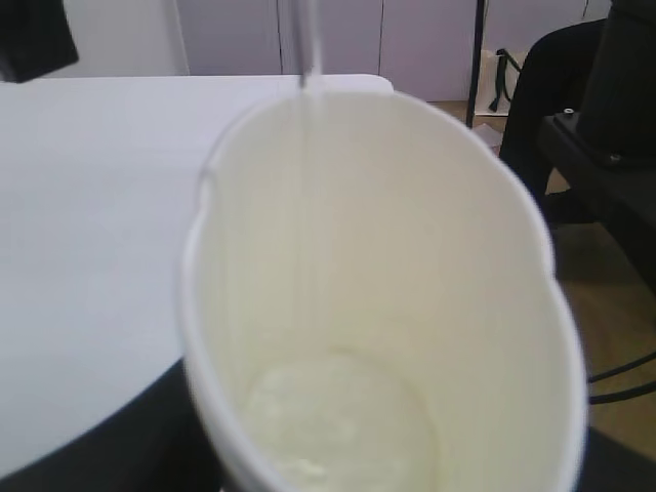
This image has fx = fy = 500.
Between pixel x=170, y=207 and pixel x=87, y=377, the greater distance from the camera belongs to pixel x=170, y=207.
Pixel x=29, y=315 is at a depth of 26.9cm.
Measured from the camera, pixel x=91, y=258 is 30.5cm away.
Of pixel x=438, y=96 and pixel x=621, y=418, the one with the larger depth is pixel x=438, y=96.
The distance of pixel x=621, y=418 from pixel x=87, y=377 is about 107.0cm.
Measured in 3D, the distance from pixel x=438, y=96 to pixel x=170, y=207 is 195.7cm.
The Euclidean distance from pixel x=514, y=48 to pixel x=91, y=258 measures 207.0cm.
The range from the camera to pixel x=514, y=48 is 202.6cm.
